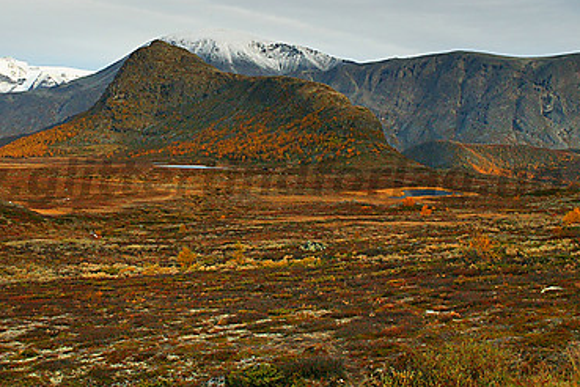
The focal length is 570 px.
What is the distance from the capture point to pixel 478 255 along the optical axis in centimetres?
4040

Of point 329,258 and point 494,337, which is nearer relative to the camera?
point 494,337

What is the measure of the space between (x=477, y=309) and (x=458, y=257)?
19.5 meters

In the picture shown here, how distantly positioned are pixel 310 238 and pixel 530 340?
1714 inches

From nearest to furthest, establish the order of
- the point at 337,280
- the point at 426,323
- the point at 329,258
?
the point at 426,323, the point at 337,280, the point at 329,258

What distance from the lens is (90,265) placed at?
140 ft

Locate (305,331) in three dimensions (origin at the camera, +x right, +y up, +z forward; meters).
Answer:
(0.23, -4.12, 19.11)

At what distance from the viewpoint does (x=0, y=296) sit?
27415 mm

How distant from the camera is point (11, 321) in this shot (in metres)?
21.1

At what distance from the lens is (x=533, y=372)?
14.0 m

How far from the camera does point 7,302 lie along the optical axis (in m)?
25.4

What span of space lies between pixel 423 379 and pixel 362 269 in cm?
2280

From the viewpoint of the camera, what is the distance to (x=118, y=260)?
46.2 metres

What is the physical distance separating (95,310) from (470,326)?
1397cm

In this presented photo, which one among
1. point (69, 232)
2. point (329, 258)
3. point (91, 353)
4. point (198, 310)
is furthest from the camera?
point (69, 232)

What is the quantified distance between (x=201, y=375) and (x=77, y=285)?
2004cm

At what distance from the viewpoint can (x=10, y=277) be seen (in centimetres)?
3572

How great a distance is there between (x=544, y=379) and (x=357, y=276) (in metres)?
20.2

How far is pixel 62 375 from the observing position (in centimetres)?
1440

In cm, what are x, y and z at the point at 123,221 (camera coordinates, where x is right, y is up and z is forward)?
(-2243, -371, 7459)

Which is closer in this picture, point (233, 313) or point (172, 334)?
point (172, 334)

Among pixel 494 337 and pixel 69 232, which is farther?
pixel 69 232

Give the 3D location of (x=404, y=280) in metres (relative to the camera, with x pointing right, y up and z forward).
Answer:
(5.02, -3.92, 30.05)
